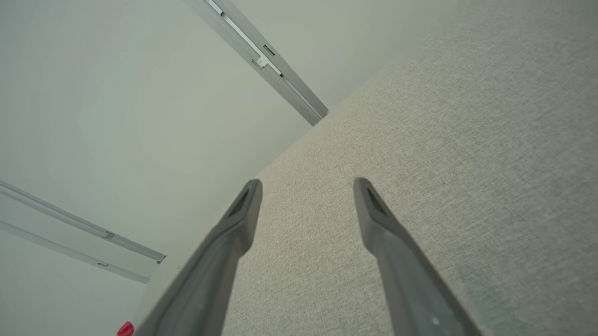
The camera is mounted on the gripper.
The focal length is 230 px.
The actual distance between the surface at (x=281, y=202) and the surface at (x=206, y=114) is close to 50 centimetres.
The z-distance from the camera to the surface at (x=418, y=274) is 6 centimetres.
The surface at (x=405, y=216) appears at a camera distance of 19 centimetres.
